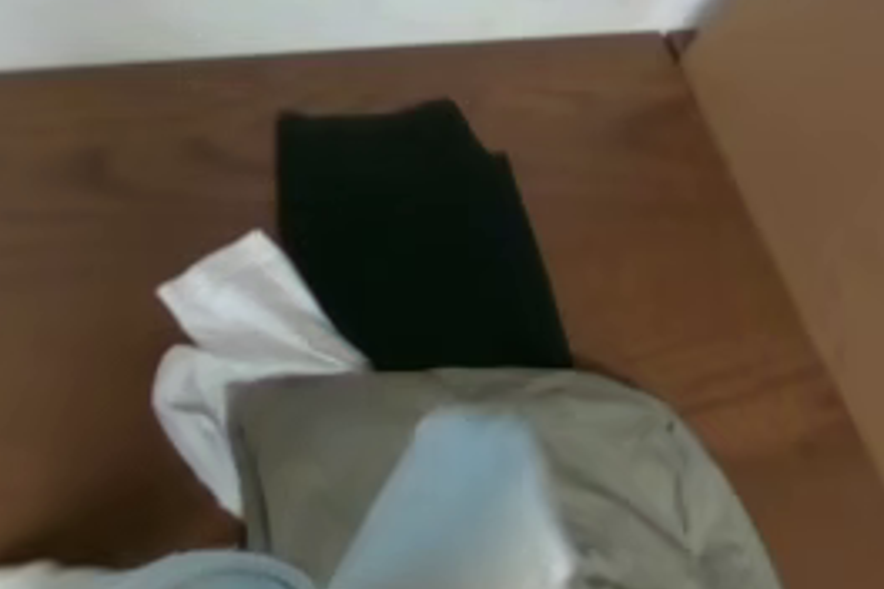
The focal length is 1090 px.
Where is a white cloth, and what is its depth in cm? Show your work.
Location: (246, 309)
Endpoints: (163, 426), (321, 308)
Size in the image = sqrt((321 - 163)^2 + (426 - 308)^2) = 197 px
Actual size: about 11.8 cm
Distance = focal length * actual size / size in the image = 1090 * 11.8 / 197 = 65.3 cm
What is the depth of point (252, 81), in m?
0.746
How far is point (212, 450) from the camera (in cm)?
59.6
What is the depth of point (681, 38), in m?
0.844
